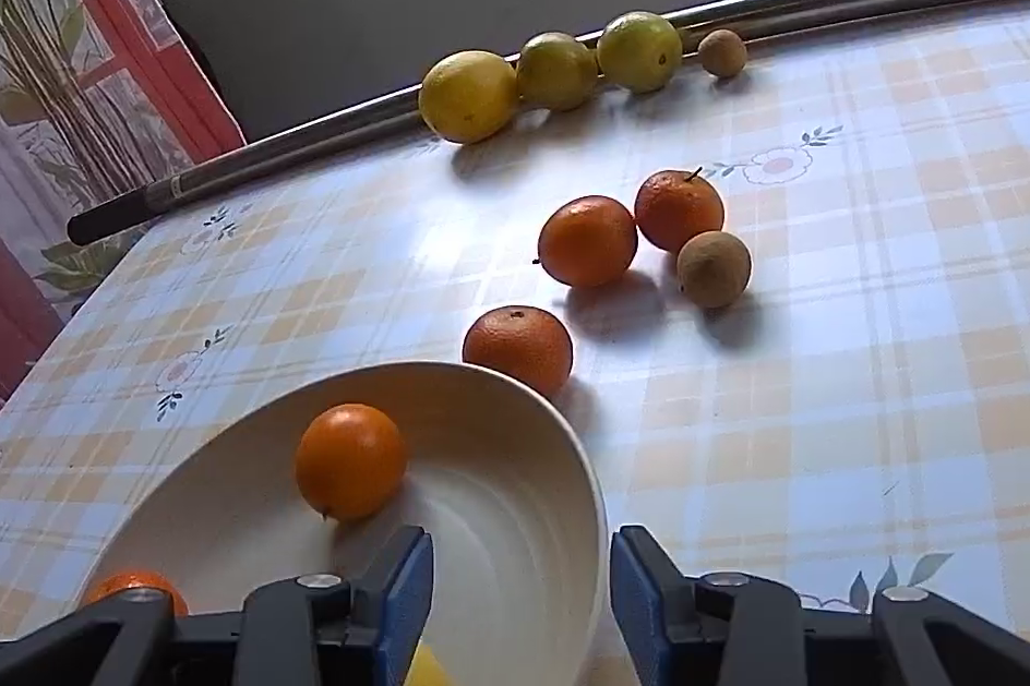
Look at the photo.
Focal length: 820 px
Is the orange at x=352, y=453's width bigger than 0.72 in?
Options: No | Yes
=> Yes
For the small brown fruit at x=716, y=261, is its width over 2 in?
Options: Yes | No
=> No
